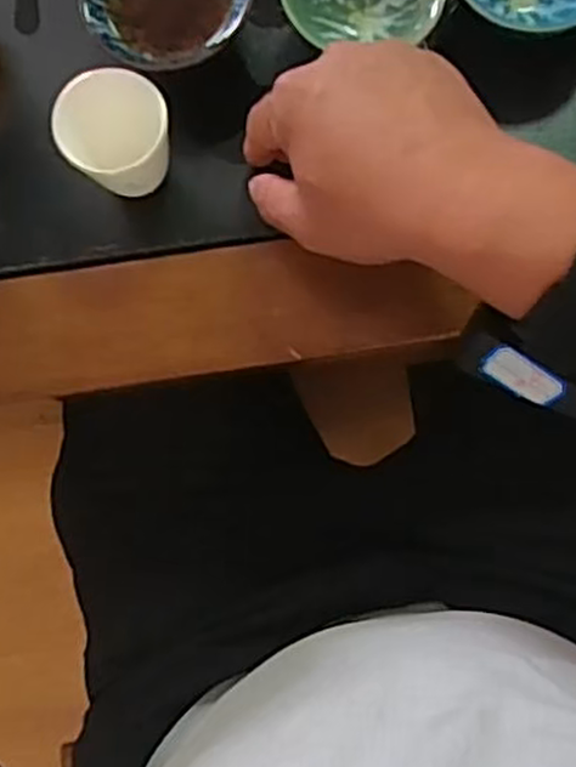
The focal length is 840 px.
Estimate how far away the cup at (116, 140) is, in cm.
42.7
